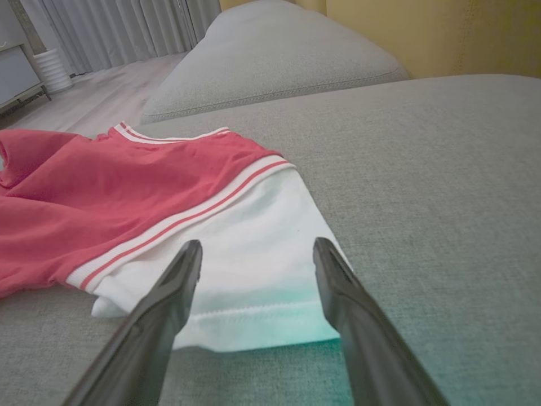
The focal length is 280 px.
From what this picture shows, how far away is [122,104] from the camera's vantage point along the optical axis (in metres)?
1.940

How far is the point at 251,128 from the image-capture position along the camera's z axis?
11.23 inches

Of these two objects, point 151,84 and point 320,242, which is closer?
point 320,242

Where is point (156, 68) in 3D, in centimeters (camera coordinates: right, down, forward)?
(-112.0, -132.2, 276.2)

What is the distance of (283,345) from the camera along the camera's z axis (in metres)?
0.118

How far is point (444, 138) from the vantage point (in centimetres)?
22.6

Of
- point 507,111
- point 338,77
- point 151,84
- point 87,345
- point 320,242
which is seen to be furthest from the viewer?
point 151,84

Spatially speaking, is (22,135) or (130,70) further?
(130,70)

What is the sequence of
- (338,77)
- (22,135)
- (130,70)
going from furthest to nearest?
1. (130,70)
2. (338,77)
3. (22,135)

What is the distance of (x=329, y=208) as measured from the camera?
175mm

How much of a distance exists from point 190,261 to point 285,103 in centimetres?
28.9

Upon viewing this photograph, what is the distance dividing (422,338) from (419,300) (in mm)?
17

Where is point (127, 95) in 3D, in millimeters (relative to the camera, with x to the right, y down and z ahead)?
(-1099, -827, 2119)

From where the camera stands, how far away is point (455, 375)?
10.3 centimetres

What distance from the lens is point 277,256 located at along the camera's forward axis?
148mm

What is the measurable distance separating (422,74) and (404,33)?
115 millimetres

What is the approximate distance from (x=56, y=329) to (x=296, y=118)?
26.0cm

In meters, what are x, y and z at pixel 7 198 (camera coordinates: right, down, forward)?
(-0.189, -0.004, 0.184)

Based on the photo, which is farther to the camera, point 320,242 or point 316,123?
point 316,123

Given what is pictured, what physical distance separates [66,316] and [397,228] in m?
0.188

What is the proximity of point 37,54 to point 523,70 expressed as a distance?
3670 mm

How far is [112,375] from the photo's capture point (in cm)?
5.4

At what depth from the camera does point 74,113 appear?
1.978 m
